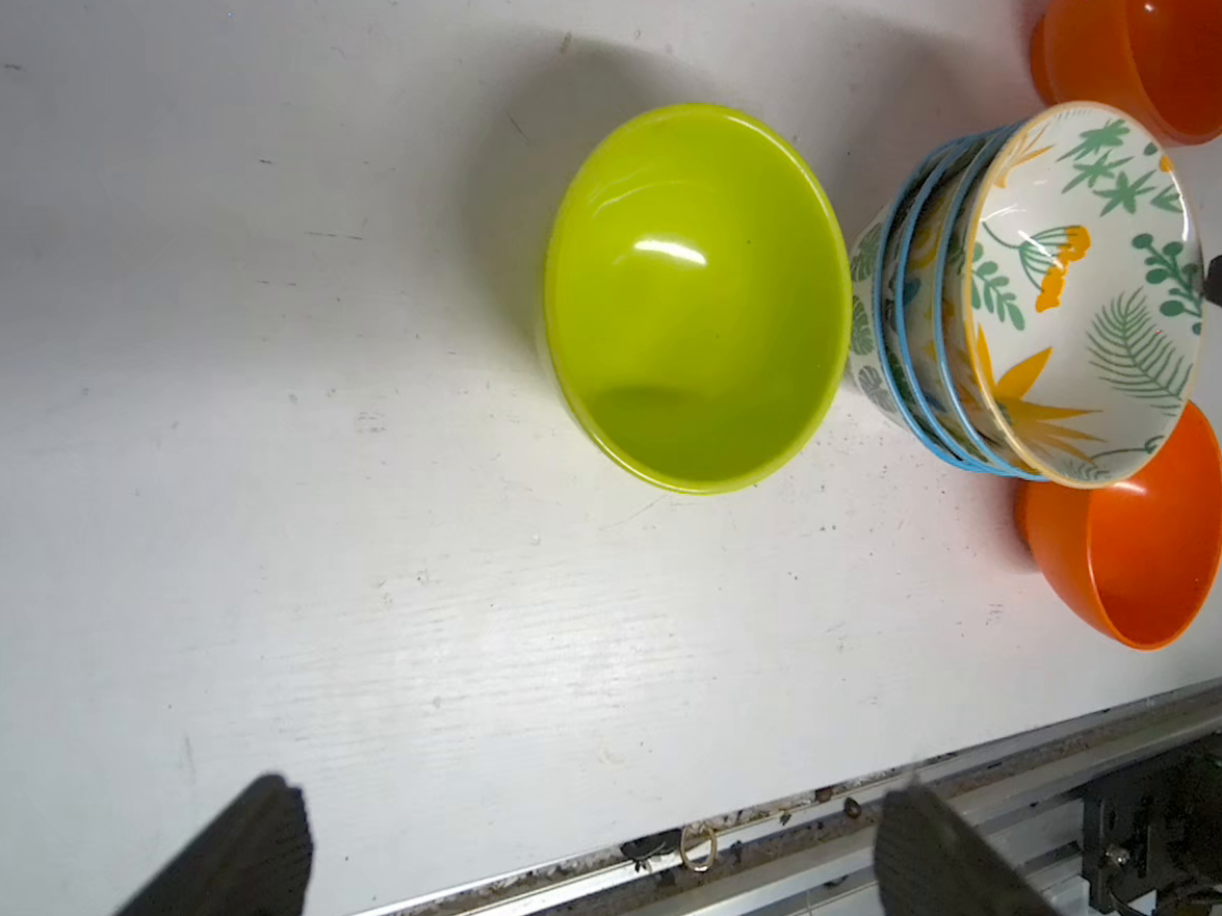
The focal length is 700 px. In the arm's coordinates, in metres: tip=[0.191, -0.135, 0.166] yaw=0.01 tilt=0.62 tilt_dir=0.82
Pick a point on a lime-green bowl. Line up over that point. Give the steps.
Lime-green bowl: pixel (694, 297)
Where the gripper would land: (399, 564)
Error right in the picture ≈ 0.104 m
Error up in the picture ≈ 0.086 m
Picture right, in the arm's axes = (cos(yaw), sin(yaw)) = (cos(0.01), sin(0.01)) = (1.000, 0.010)
Picture up, in the arm's axes = (-sin(yaw), cos(yaw)) = (-0.010, 1.000)
Move = error right · picture right + error up · picture up = 0.104 · (1.000, 0.010) + 0.086 · (-0.010, 1.000) = (0.103, 0.087) m
Target = tip + move = (0.191, -0.135) + (0.103, 0.087) = (0.294, -0.048) m
Length of the move = √(0.103² + 0.087²) = 0.135 m
Already lined up (within 0.02 m)? 0.135 ≥ 0.02, so no
